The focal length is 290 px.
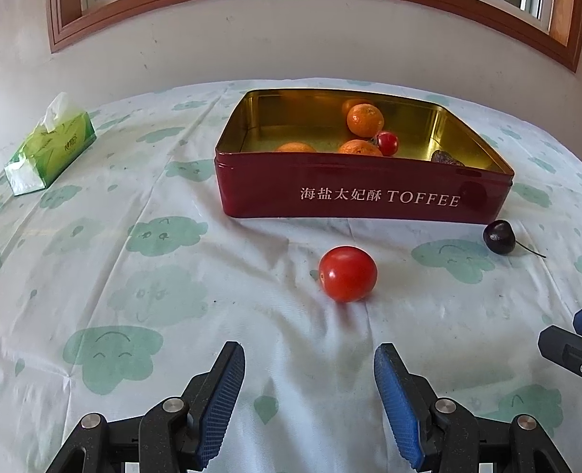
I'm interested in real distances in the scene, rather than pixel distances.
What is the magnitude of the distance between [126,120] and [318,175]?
0.43 meters

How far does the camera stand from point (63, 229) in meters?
0.22

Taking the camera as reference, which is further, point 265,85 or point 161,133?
point 265,85

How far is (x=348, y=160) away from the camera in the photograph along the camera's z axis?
185mm

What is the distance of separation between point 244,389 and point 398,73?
74.5 cm

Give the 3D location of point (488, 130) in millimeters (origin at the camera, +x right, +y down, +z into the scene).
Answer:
(346, -203, 413)

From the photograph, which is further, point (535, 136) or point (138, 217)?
point (535, 136)

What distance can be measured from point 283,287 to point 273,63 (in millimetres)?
645

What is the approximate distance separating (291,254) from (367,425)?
0.370 ft

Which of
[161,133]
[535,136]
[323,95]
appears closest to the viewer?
[323,95]

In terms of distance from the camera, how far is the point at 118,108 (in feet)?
1.65

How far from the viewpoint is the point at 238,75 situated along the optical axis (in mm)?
647

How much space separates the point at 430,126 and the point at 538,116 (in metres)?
0.68

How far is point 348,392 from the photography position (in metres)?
0.12

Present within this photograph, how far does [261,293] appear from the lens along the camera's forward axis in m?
0.16

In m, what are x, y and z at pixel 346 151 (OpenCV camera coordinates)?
(0.043, -0.069, 0.224)

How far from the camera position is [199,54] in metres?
0.61

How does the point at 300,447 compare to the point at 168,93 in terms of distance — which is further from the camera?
the point at 168,93

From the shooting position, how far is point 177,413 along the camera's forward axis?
6.6cm

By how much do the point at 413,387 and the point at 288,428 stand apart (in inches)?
2.43

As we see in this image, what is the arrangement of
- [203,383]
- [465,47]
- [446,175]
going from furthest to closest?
[465,47] → [446,175] → [203,383]

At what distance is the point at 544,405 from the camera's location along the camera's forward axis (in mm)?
98

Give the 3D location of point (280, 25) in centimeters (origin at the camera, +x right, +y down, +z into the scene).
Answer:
(-3.4, -50.1, 56.1)
